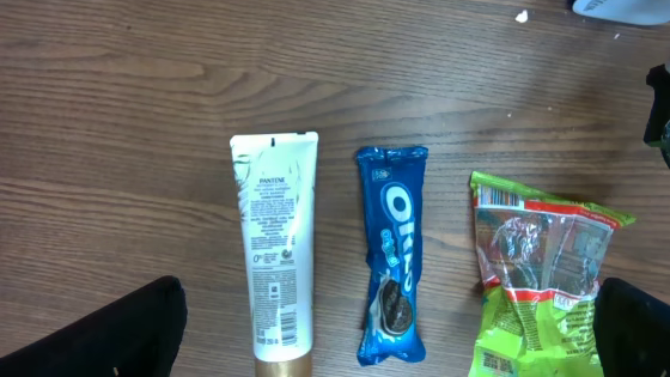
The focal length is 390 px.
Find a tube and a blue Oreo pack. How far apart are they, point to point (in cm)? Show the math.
Tube: pixel (275, 157), depth ~ 33.9 cm
Blue Oreo pack: pixel (391, 168), depth ~ 32.8 cm
Gap across the image ~ 10.1 cm
Depth gap = 33.9 - 32.8 = 1.1 cm
Total distance = sqrt(gap across the image**2 + depth gap**2) = sqrt(10.1**2 + 1.1**2) = 10.2 cm
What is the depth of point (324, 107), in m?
0.351
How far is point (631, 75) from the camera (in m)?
0.357
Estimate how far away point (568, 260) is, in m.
0.325
